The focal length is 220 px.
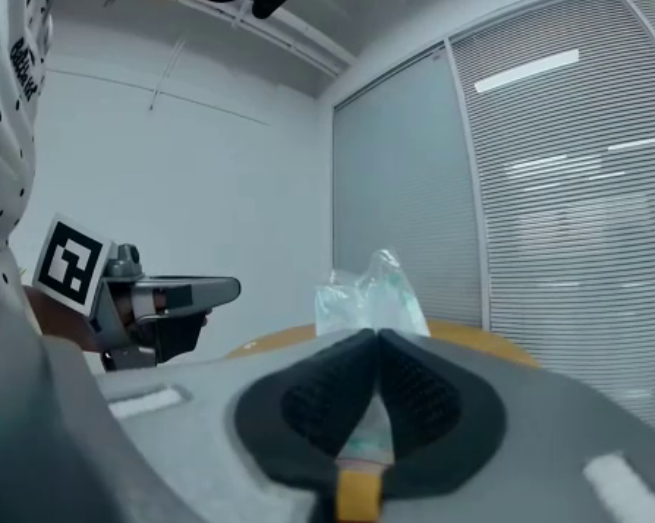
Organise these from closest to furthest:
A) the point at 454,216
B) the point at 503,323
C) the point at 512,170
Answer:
the point at 512,170 < the point at 503,323 < the point at 454,216

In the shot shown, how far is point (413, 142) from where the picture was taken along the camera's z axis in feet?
3.560

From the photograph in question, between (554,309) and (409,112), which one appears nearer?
(554,309)

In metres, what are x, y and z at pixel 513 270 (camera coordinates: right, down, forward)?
(0.776, 0.070, 0.738)

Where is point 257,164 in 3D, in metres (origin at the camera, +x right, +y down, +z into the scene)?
(-0.549, -0.697, 1.562)

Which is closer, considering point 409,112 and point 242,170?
point 409,112

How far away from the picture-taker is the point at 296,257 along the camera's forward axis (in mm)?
1718

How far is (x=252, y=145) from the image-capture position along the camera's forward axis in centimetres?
153.9

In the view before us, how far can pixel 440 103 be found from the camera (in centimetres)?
92.3

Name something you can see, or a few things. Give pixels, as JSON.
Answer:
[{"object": "package", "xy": [371, 293]}]

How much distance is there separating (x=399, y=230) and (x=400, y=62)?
3.882 ft

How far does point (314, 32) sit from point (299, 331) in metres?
2.035

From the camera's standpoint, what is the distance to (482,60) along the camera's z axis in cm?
67.1

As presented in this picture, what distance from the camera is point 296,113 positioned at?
1.733m

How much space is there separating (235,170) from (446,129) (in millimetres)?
1408

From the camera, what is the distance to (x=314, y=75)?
183.5 cm

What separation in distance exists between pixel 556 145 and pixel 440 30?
1.115m

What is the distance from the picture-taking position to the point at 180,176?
1290 millimetres
